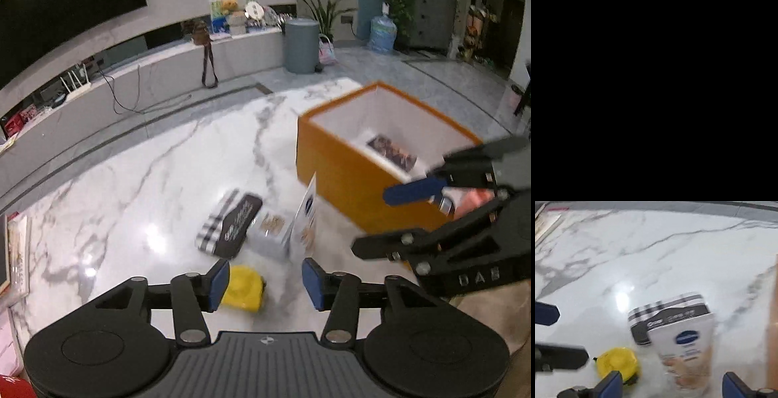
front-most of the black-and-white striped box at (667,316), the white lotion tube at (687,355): the white lotion tube
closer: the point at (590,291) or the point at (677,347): the point at (677,347)
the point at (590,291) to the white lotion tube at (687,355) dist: 0.260m
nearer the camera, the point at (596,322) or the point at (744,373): the point at (744,373)
